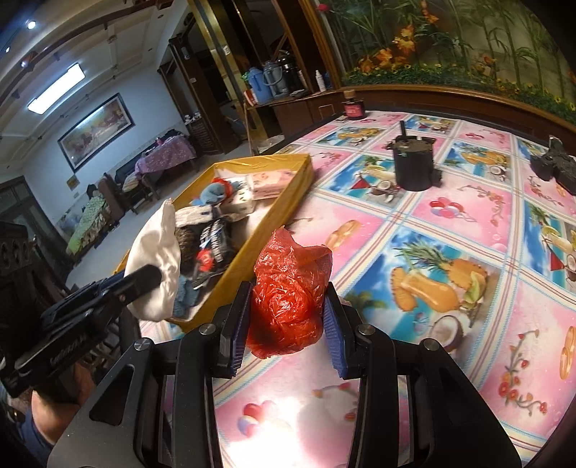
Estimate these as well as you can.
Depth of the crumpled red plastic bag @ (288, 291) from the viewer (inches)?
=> Approx. 4.0 inches.
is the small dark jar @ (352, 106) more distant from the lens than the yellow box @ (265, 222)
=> Yes.
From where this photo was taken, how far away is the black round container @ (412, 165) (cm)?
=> Approx. 23.3 centimetres.
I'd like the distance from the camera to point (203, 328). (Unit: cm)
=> Approx. 7.8 centimetres.
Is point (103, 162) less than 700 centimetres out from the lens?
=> Yes.
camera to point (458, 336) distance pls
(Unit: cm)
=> Approx. 11.9 centimetres.
